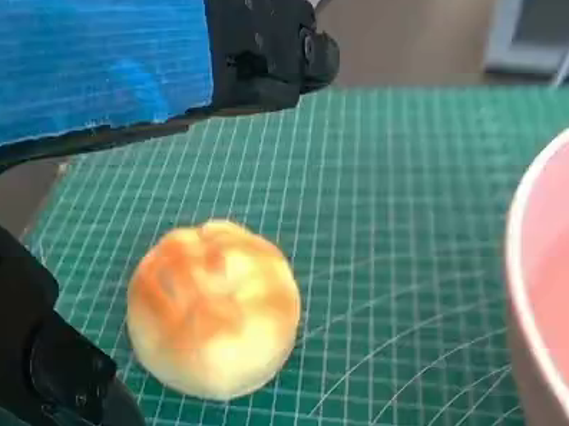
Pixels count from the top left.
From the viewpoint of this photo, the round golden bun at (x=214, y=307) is 217mm away.
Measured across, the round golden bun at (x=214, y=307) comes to 72mm.
